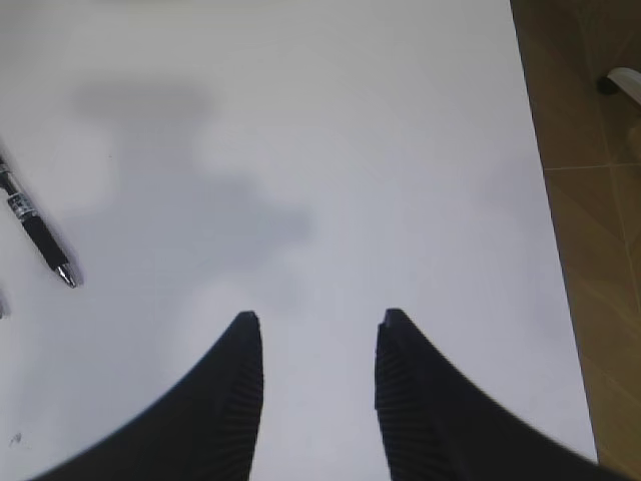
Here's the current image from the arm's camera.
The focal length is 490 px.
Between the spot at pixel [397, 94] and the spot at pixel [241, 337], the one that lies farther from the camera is the spot at pixel [397, 94].
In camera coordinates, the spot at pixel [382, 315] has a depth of 35.6 centimeters.
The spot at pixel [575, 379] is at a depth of 36.6 centimeters.
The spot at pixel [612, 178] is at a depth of 116.6 centimeters.
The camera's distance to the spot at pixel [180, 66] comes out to 37.1 centimeters.
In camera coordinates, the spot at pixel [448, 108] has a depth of 39.5 centimeters.
